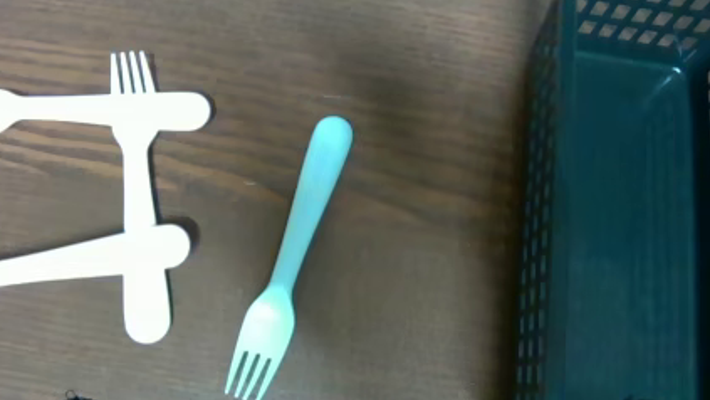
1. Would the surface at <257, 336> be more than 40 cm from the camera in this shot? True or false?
False.
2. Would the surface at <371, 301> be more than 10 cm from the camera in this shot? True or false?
True.
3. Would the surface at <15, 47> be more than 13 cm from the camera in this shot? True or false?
True.
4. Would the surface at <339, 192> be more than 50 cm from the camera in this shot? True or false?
False.
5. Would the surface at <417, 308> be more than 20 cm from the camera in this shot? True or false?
True.
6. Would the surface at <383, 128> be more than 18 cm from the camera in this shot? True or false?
True.
